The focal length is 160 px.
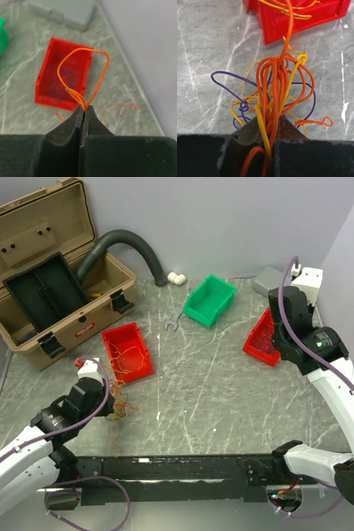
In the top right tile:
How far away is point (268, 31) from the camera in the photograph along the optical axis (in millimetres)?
172

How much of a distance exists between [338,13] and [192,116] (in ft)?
0.735

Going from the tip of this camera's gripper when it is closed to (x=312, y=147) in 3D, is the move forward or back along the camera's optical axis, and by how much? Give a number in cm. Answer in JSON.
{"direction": "back", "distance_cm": 11.7}

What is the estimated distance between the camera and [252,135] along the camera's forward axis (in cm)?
7.9

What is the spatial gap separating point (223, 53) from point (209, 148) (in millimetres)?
186

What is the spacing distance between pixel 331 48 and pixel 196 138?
0.241 metres

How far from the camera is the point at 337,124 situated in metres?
0.240

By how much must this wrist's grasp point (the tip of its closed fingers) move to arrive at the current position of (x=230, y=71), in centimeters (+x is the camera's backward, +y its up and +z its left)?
(-5.9, 4.0, 5.3)

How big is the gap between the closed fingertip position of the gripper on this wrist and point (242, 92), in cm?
7.4

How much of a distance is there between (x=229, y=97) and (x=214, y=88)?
0.022 meters

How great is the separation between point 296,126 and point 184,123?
5.67 inches

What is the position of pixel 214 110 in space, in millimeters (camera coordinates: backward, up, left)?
(-205, -27, 64)

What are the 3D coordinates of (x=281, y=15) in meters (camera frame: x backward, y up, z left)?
(-0.170, 0.078, -0.018)

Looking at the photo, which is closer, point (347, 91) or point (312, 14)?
point (312, 14)

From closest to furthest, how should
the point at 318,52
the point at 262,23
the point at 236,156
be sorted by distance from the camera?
the point at 236,156 → the point at 262,23 → the point at 318,52

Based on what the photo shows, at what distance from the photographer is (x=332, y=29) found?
0.234 m

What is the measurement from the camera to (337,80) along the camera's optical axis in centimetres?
23.8

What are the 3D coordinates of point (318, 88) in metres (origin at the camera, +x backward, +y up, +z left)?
(-0.232, 0.000, -0.079)

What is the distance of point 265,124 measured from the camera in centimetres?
9.7

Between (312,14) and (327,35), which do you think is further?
(327,35)

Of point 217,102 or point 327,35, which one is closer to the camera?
point 217,102

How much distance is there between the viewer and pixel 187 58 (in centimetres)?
19.8

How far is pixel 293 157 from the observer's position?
0.101ft

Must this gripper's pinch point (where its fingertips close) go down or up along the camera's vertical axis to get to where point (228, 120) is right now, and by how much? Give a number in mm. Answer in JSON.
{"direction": "down", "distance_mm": 23}

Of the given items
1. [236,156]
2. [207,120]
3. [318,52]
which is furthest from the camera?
[318,52]

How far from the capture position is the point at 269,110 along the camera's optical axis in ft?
0.406

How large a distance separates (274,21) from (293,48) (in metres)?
0.065
